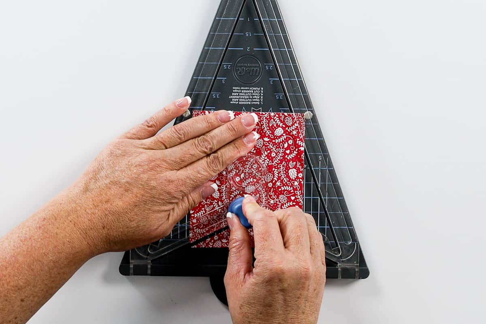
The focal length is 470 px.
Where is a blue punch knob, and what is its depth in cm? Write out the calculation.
Location: (239, 211)
Edges: (233, 200), (247, 228)
Size in pixels = √((247 − 233)² + (228 − 200)²) = 31 px
Actual size ≈ 2.7 cm
Depth = focal length × actual size ÷ size in pixels = 470 × 2.7 ÷ 31 = 40.9 cm
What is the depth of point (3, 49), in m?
0.455
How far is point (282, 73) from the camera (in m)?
0.439
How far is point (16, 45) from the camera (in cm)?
45.5
